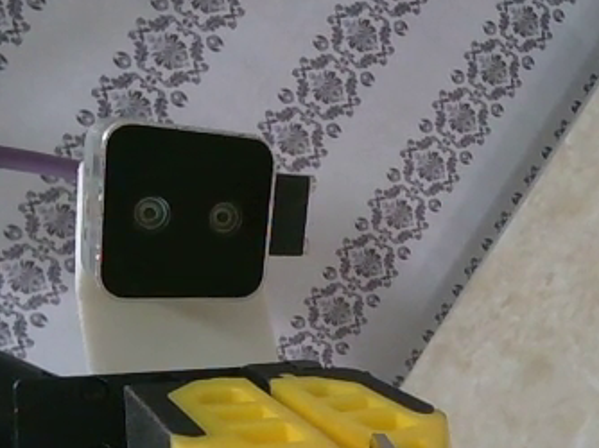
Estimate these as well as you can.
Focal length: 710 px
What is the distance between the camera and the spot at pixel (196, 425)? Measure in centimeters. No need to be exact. The camera sees the spot at pixel (196, 425) at a depth of 12 cm.
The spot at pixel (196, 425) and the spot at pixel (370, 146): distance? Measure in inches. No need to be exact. The direct distance between the spot at pixel (196, 425) and the spot at pixel (370, 146) works out to 24 in.
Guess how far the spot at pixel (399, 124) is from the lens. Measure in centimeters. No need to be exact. In camera coordinates, the spot at pixel (399, 124) has a depth of 72 cm.
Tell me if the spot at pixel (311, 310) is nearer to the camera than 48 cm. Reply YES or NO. NO
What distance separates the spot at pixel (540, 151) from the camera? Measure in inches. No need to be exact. The range from the camera to the spot at pixel (540, 151) is 30 in.
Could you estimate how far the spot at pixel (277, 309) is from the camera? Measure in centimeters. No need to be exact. The estimated depth of the spot at pixel (277, 309) from the camera is 72 cm.
